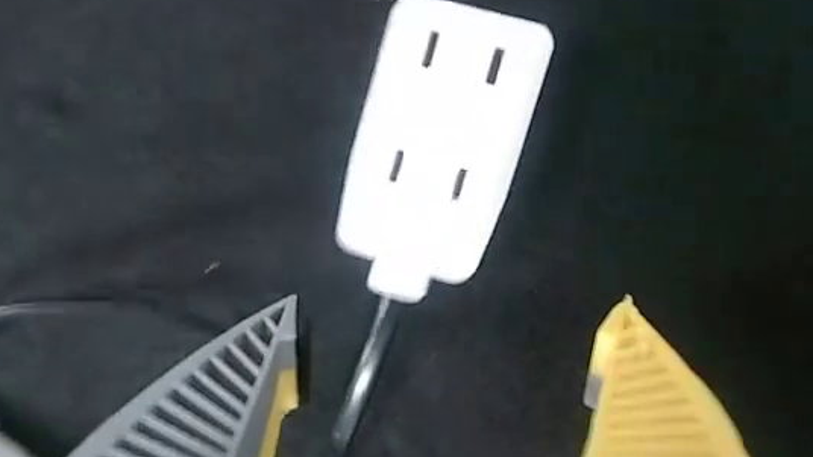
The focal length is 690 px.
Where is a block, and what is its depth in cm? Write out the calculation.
Pixel: (443, 144)
Endpoints: (397, 298), (477, 8)
Size in the image = sqrt((477 - 397)^2 + (298 - 8)^2) = 301 px
Actual size ≈ 5.6 cm
Depth = focal length * actual size / size in the image = 690 * 5.6 / 301 = 12.8 cm
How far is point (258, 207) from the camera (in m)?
0.159
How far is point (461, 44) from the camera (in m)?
0.126
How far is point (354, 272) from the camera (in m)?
0.157
